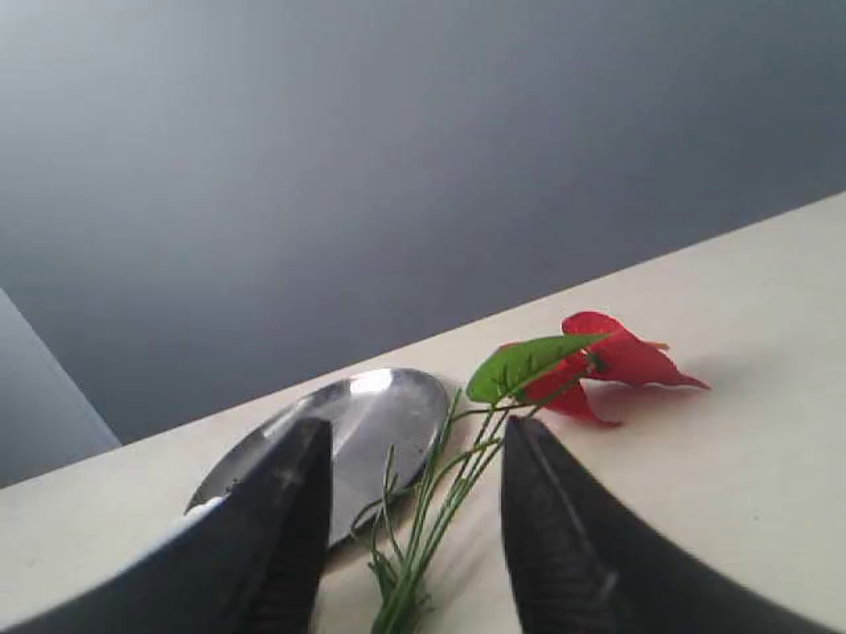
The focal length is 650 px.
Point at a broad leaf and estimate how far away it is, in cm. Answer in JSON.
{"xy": [524, 362], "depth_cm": 44.6}
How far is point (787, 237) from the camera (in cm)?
58.8
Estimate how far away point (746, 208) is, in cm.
88.9
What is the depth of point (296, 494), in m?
0.09
